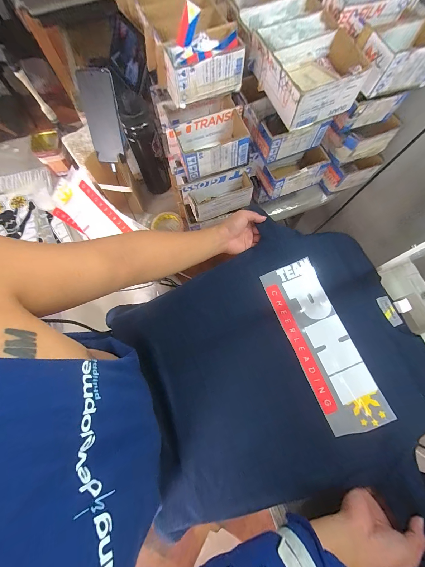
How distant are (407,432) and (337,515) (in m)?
0.194

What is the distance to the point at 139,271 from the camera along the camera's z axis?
38.0cm

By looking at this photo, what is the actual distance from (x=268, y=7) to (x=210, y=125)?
26.3cm

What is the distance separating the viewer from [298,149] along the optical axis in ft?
1.828

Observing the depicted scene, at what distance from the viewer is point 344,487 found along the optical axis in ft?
1.276

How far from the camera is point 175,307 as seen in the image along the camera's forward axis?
0.498 meters

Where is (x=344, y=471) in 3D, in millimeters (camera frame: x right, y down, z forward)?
(231, 328, 396)

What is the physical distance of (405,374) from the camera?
44.3 cm

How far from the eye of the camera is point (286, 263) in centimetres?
50.6

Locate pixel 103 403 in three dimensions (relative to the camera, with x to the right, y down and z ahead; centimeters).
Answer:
(-12.1, 13.2, 25.0)

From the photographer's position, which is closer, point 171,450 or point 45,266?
point 45,266

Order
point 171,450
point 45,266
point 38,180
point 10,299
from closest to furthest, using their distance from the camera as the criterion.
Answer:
point 10,299 < point 45,266 < point 171,450 < point 38,180

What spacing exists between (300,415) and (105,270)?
1.391 feet

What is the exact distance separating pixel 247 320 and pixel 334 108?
19.29 inches

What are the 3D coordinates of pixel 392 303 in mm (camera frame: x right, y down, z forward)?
(399, 44, 502)

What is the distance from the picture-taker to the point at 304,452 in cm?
40.2

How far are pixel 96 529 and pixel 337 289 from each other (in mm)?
513

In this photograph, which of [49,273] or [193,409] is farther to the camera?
[193,409]

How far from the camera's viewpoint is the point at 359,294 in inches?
19.48

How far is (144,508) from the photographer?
26.7 centimetres

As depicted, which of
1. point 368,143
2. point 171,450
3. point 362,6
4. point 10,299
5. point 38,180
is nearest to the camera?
point 10,299

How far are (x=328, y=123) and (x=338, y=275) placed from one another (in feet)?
1.138

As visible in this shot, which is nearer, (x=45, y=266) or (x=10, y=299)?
(x=10, y=299)
